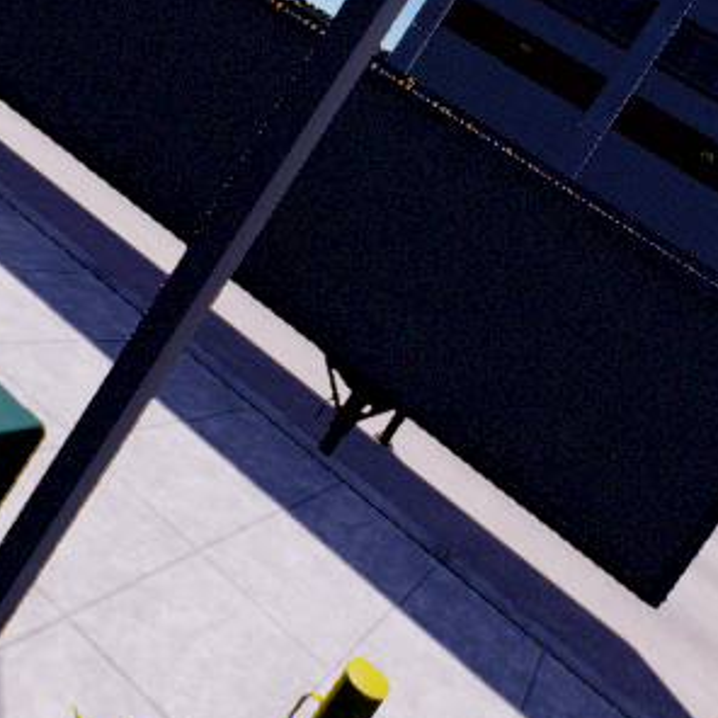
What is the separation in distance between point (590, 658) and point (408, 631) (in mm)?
3069

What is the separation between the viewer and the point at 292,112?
345 centimetres

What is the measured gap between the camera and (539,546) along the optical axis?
10538 millimetres

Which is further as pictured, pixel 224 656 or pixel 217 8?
pixel 217 8

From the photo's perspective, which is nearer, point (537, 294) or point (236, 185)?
point (236, 185)

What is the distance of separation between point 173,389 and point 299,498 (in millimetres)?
1656

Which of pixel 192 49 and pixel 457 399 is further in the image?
pixel 192 49

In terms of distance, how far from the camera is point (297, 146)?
3487mm

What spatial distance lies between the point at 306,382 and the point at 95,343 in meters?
3.67

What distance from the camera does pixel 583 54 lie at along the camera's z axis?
27.0m

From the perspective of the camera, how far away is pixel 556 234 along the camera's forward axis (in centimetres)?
726

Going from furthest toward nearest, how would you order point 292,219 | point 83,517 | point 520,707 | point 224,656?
point 292,219, point 520,707, point 83,517, point 224,656

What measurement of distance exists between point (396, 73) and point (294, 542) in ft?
15.3

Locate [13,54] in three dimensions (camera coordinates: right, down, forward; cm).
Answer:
(-413, -374, 965)

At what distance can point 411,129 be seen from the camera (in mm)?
7771

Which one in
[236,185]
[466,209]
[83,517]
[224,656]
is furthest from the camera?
[466,209]

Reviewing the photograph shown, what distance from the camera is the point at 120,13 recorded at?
905cm

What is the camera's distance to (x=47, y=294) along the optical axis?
8.17 m

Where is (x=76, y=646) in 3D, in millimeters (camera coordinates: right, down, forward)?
(-1454, 1480, 4645)

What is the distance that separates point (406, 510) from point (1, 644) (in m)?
5.32

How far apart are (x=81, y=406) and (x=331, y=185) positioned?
322 cm

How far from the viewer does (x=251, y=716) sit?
16.0ft

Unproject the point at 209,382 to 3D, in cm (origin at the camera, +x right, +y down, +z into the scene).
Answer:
(-150, 18, 853)
